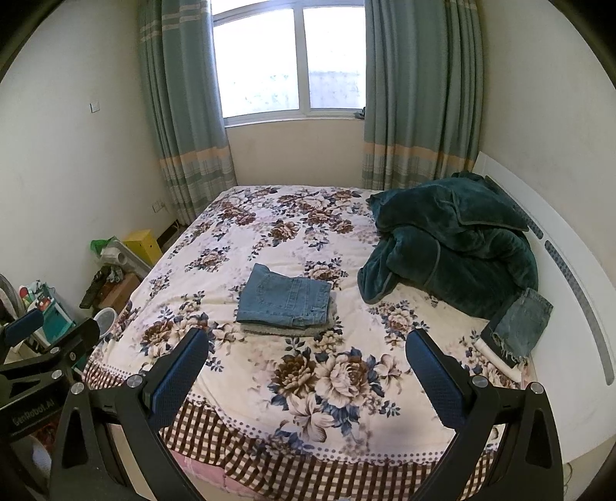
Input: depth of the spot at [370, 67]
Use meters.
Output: 1.14 m
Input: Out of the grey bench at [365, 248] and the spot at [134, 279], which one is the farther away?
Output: can't see any grey bench
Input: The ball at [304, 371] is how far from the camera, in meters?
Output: no ball in view
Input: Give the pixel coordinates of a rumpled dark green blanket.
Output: [451, 247]
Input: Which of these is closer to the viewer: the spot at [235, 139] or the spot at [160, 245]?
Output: the spot at [235, 139]
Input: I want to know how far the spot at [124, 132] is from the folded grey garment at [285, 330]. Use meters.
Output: 2.13 m
